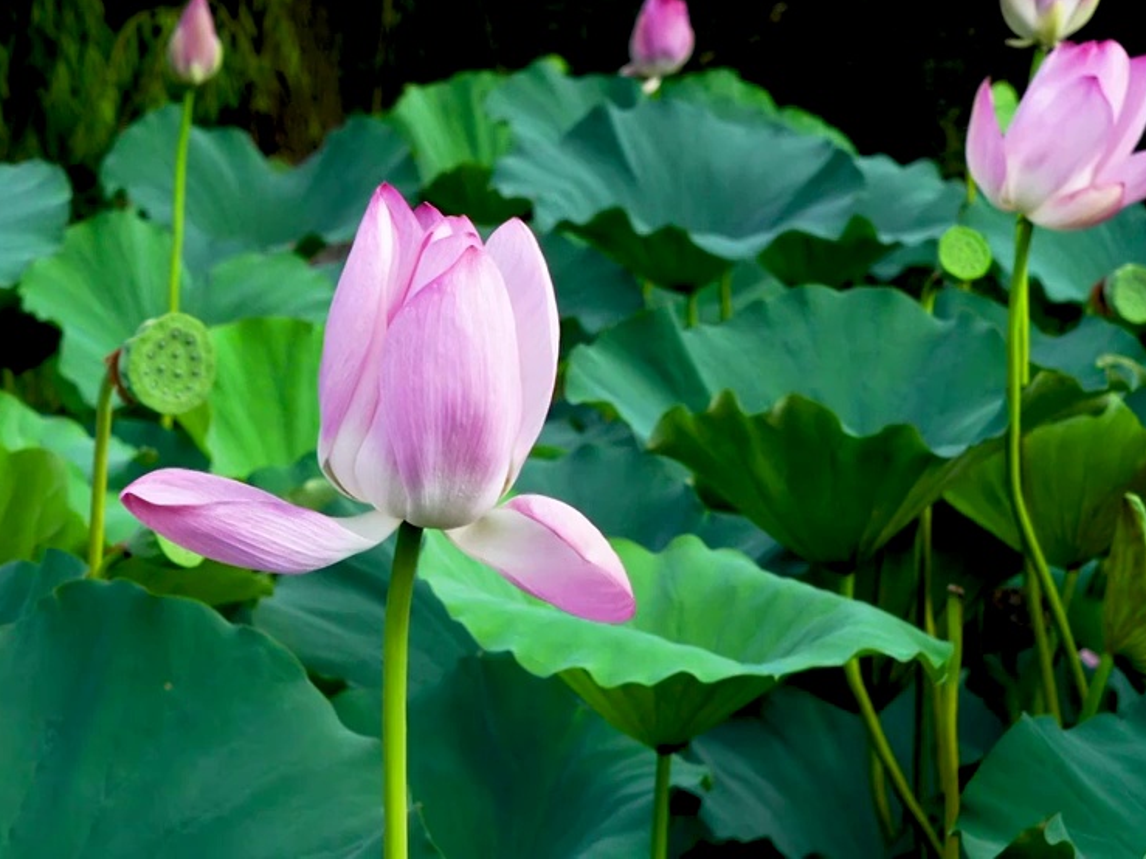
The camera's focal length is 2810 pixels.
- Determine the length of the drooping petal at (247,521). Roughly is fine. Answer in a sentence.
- I'd guess 13 cm.
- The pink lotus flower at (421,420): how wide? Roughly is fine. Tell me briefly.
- Around 21 cm, I'd say.
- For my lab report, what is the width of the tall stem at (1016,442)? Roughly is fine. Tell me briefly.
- 1 cm or so.
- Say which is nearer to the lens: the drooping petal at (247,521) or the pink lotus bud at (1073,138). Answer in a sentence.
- The drooping petal sits closer.
